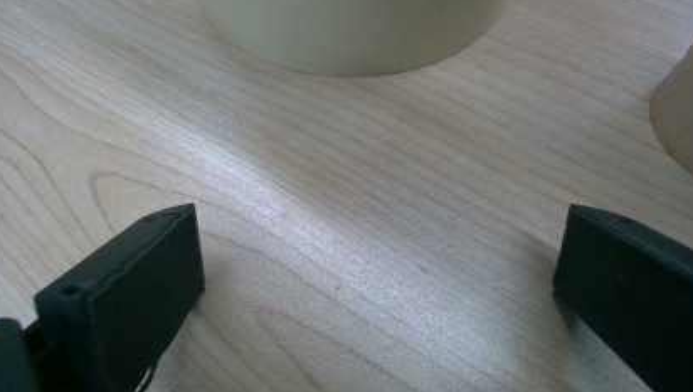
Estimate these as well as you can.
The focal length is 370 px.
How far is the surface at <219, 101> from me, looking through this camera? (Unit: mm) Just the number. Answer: 125
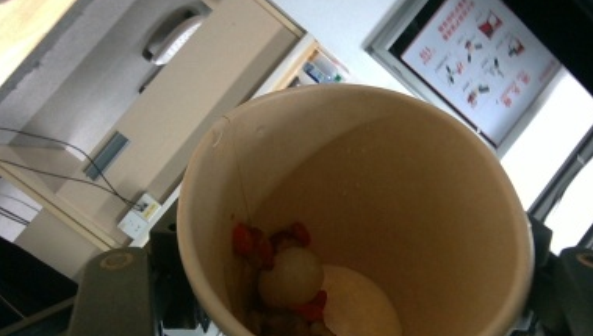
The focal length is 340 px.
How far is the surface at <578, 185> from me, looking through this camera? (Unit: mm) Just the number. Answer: 1507
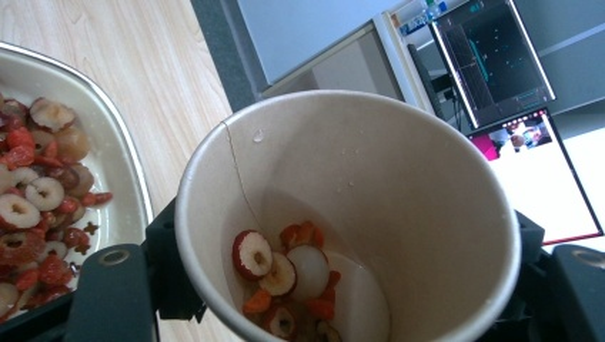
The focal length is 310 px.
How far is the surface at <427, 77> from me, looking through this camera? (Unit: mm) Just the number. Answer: 1562
